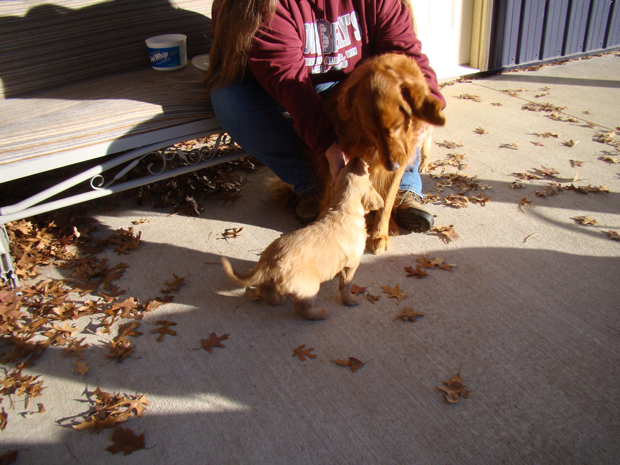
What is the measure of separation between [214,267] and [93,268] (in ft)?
2.54

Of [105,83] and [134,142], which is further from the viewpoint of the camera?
[105,83]

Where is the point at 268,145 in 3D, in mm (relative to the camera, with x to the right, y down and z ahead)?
(-297, -618, 2944)

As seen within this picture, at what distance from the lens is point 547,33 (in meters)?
6.05

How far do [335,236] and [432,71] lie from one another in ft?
4.97

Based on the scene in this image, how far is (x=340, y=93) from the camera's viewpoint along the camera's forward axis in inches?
104

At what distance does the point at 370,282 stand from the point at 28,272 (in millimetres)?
2174

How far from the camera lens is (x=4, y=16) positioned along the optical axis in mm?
3212

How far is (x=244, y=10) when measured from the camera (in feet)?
8.27

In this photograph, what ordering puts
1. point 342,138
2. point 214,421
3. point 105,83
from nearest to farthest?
1. point 214,421
2. point 342,138
3. point 105,83

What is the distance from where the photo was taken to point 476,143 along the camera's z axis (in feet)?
13.9

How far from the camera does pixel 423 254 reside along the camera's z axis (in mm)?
2778

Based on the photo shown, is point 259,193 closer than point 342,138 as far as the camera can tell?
No

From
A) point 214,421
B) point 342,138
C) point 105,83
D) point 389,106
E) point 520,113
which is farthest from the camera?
point 520,113

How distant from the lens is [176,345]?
7.13 ft

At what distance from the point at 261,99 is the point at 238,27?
496 millimetres

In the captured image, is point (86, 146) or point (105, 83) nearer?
point (86, 146)

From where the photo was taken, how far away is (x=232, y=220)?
3.20 metres

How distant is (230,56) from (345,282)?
1665 mm

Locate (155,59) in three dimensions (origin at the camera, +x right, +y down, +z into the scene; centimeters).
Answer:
(-132, -148, 353)

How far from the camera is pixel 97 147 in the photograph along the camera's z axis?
261 centimetres

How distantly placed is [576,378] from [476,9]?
548cm

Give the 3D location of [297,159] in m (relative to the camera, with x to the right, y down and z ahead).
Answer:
(-0.09, -0.53, 3.01)
